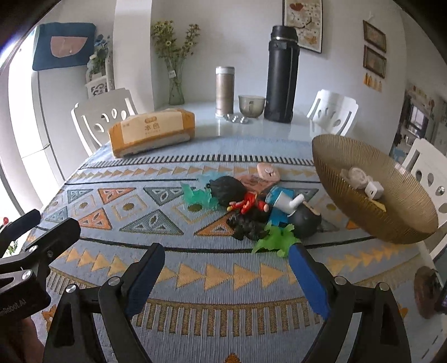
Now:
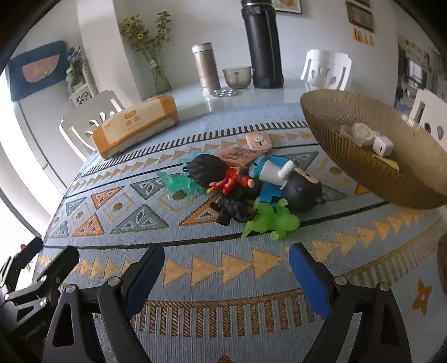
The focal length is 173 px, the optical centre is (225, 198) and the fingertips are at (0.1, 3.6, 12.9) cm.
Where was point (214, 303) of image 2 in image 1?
[225, 306]
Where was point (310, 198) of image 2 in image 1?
[313, 226]
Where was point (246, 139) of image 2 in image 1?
[257, 168]
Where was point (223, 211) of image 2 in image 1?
[238, 228]
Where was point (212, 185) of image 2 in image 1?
[232, 204]
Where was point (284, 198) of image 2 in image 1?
[291, 224]
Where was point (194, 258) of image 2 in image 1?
[207, 265]
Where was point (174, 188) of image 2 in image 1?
[192, 200]
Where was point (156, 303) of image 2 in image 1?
[167, 303]
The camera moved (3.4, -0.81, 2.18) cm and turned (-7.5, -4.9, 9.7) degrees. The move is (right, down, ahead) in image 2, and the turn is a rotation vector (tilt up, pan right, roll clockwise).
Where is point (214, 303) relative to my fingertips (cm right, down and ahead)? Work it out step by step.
In image 1: (225, 306)
Lens distortion: too large to triangulate
Depth by eye ≈ 11.5 cm
Right of the camera ≈ -0.8 cm
Down from the camera ≈ 8.1 cm
Offset = (right, down, depth) - fingertips = (-0.8, 8.1, 11.5) - (0.1, 3.6, 12.9) = (-0.9, 4.5, -1.4) cm
Is that point where the fingertips would close? no
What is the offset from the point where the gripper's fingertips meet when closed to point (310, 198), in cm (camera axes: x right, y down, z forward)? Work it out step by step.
In image 1: (313, 226)
Lens distortion: too large to triangulate
Depth by eye ≈ 13.1 cm
Right of the camera ≈ 7.1 cm
Down from the camera ≈ 0.0 cm
Offset = (right, down, depth) - fingertips = (7.1, 0.0, 13.1) - (0.1, 3.6, 12.9) = (7.0, -3.6, 0.2) cm
Is that point where the fingertips would close? no
